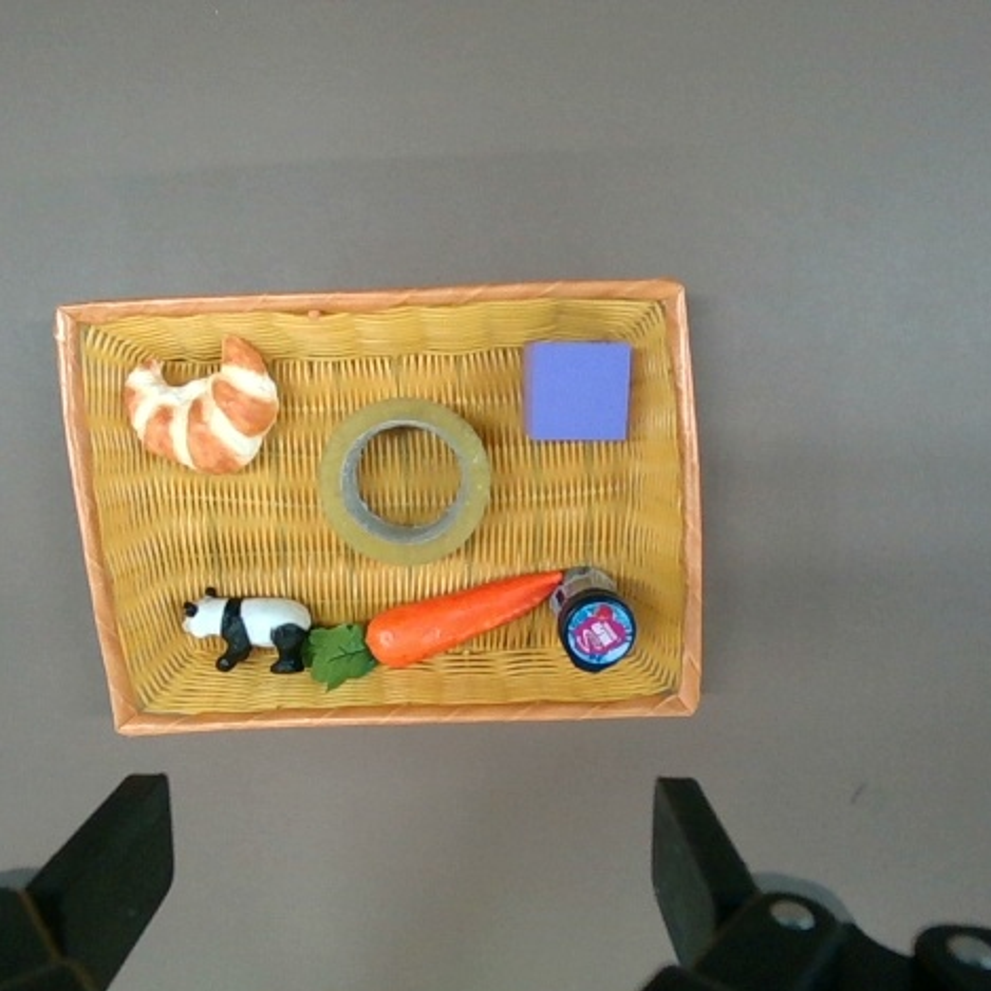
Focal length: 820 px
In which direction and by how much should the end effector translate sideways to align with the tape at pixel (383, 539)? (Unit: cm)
Estimate: 4.3 centimeters to the left.
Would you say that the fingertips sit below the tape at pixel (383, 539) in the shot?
Yes.
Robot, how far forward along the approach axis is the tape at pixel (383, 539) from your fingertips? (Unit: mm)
Roughly 382 millimeters.
